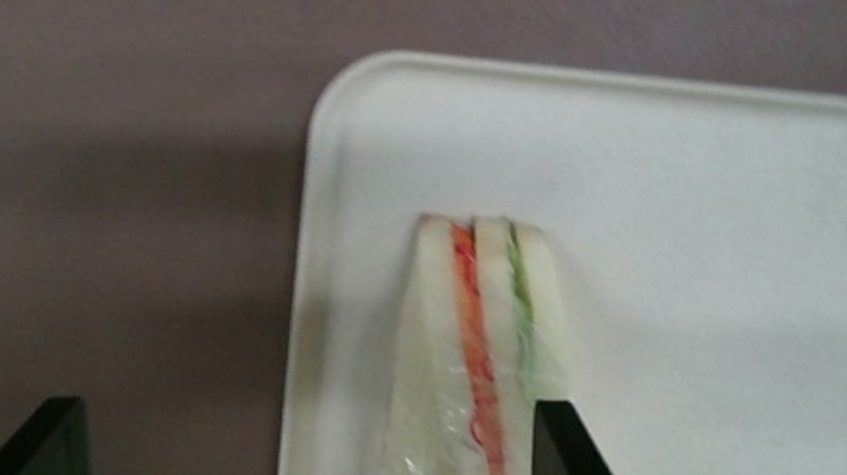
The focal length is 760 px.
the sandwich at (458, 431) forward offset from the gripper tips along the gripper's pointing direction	3.1 inches
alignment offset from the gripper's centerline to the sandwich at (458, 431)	1.6 inches to the right; 1.9 inches down
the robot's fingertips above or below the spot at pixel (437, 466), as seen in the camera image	above
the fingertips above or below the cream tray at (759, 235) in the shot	below
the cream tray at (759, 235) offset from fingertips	6.2 inches to the right; 0.3 inches up; 4.7 inches forward
